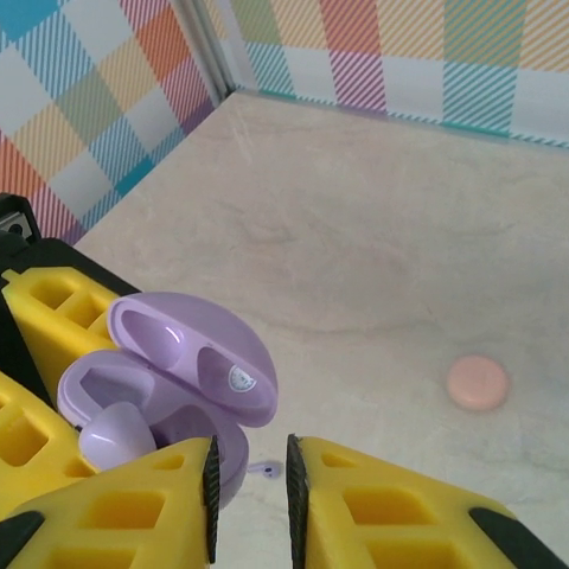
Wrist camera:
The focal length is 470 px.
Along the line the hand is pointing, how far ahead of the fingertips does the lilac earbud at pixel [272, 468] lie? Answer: 240mm.
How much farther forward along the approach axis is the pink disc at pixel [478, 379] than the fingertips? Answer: 255mm.
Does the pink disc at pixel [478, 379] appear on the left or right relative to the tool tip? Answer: Right.
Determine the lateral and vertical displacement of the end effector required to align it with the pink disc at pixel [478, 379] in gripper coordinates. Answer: Right: 198mm, down: 176mm.
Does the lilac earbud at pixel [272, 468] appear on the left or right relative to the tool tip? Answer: Right.
